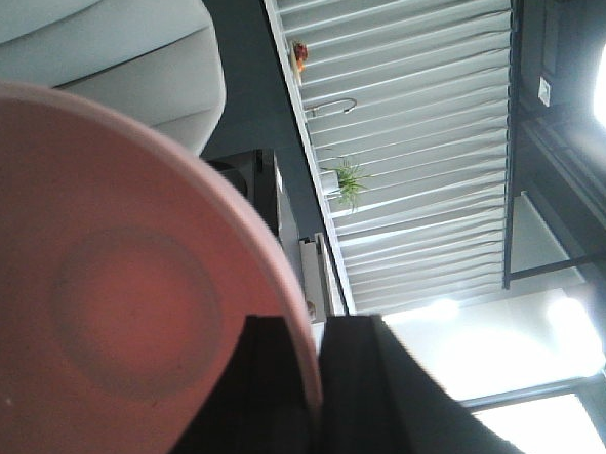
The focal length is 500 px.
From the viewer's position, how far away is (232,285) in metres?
0.15

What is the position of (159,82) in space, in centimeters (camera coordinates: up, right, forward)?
(29.2, -28.9, 101.7)

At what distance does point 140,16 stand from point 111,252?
902 mm

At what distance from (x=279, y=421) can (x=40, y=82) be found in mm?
1054

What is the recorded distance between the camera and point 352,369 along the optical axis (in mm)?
96

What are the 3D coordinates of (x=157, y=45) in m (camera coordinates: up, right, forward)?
(0.358, -0.287, 0.995)

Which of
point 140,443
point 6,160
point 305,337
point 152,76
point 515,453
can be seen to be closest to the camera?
point 515,453

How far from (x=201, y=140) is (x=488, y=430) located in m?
1.06

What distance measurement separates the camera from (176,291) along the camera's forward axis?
0.533 feet

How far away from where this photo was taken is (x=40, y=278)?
0.531 feet

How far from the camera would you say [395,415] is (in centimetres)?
8.1

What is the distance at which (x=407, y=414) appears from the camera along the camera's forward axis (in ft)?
0.26

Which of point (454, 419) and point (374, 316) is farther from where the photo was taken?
point (374, 316)

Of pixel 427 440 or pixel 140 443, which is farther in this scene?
pixel 140 443

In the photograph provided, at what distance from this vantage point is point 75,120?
0.12m

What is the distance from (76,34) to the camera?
90.9 centimetres

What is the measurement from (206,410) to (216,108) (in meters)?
1.09

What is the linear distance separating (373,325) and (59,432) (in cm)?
11.4

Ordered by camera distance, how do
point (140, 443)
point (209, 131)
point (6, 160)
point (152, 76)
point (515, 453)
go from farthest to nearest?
1. point (209, 131)
2. point (152, 76)
3. point (140, 443)
4. point (6, 160)
5. point (515, 453)

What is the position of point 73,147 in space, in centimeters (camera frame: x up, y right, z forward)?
(2.1, -5.9, 13.1)

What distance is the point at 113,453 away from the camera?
0.16m

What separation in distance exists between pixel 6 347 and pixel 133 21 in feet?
2.98

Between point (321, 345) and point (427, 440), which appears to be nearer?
point (427, 440)
